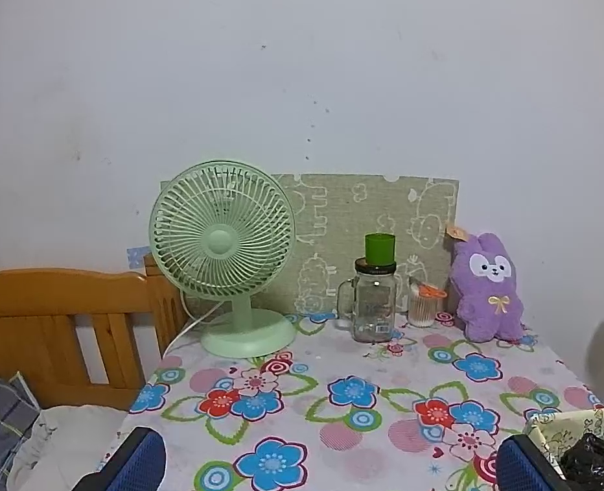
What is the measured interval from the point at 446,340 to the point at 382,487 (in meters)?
0.38

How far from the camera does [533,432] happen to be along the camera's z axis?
0.953ft

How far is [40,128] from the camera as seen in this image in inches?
28.84

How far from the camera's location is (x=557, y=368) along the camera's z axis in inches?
21.85

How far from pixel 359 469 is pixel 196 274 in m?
0.35

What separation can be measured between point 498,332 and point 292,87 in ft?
1.96

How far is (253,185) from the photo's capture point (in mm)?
551

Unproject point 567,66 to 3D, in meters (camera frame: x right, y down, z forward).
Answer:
(0.566, -0.430, 0.679)

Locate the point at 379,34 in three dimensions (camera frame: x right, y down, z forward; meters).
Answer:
(0.140, -0.419, 0.692)

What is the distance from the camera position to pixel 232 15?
2.253ft

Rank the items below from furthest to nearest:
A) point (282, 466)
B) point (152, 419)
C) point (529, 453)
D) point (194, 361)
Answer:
point (194, 361)
point (152, 419)
point (282, 466)
point (529, 453)

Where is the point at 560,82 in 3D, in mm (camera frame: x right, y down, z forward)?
(547, -387, 691)

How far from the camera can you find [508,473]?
88 mm

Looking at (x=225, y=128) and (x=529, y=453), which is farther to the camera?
(x=225, y=128)

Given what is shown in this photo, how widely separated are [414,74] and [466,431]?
2.077ft

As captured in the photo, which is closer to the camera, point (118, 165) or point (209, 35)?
point (209, 35)

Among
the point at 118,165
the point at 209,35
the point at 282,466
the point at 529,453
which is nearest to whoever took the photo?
the point at 529,453

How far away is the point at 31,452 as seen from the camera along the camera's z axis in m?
0.59

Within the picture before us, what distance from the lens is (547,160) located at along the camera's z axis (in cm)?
73.3

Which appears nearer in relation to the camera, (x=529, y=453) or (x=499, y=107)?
(x=529, y=453)

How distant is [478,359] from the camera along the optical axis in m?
0.60

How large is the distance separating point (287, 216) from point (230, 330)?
0.821 feet

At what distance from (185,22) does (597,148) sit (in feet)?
3.01
